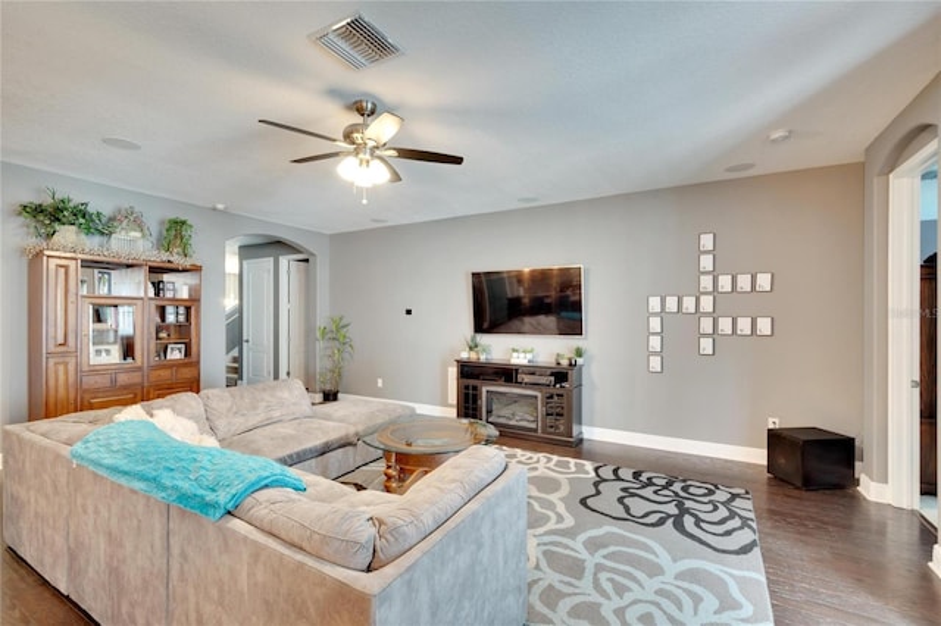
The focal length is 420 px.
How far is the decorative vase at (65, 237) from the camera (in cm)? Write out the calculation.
Edge pixels: (49, 240), (86, 240)
Actual span ≈ 33.2 cm
Apparent span = 86 - 49 = 37 px
Distance = focal length × actual span / apparent span = 420 × 33.2 / 37 = 376.9 cm
